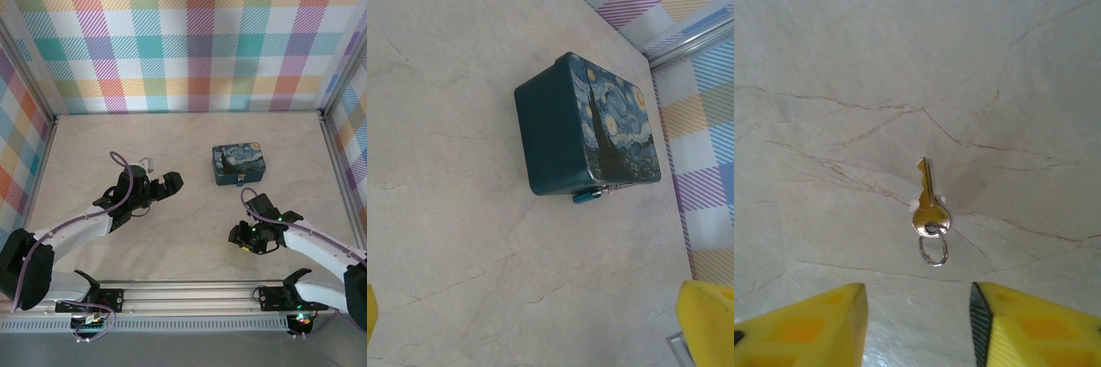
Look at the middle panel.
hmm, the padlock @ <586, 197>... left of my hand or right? right
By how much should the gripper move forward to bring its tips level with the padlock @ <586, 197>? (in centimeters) approx. 24.3 centimeters
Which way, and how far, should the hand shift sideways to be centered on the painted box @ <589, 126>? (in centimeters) 6.1 centimeters to the right
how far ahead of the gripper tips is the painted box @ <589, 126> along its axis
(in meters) approx. 0.206 meters
